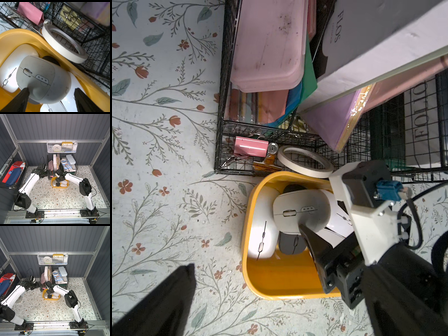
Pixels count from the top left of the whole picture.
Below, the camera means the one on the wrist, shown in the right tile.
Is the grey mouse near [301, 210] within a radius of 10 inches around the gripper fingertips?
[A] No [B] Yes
B
